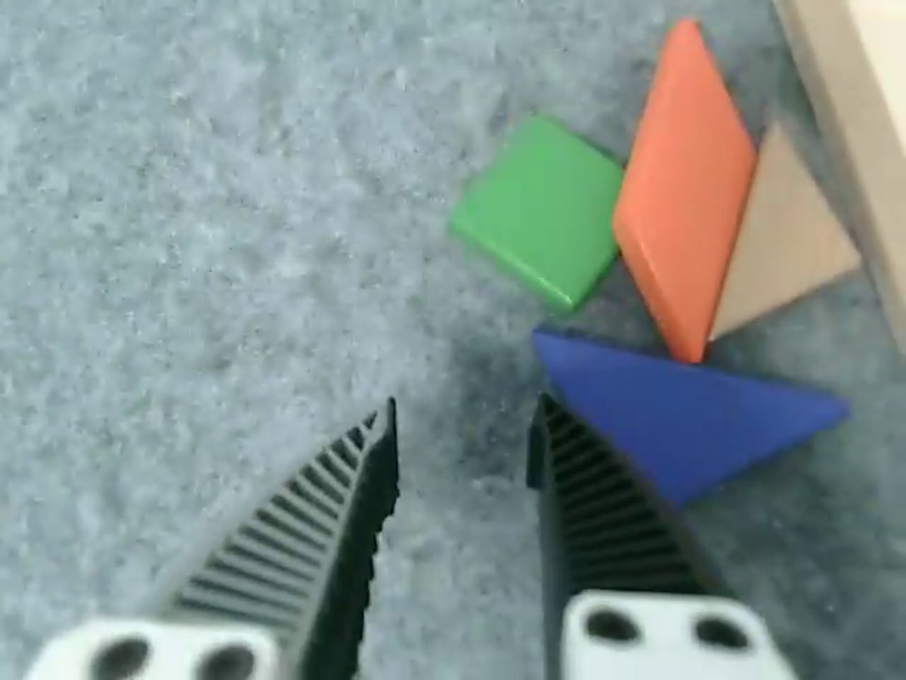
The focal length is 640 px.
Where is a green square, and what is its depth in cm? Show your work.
Position in the image: (541, 211)
Edge pixels: (493, 163), (616, 253)
Apparent size = sqrt((616 - 493)^2 + (253 - 163)^2) = 152 px
Actual size: about 3.2 cm
Distance from the camera = focal length * actual size / apparent size = 640 * 3.2 / 152 = 13.5 cm
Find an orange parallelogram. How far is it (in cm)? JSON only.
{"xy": [683, 186], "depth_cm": 12.1}
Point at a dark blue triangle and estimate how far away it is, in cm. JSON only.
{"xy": [680, 414], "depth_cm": 12.2}
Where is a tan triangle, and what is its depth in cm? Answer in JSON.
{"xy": [786, 248], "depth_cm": 12.4}
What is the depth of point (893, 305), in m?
0.12
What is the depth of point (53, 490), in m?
0.16
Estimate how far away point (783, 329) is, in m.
0.13
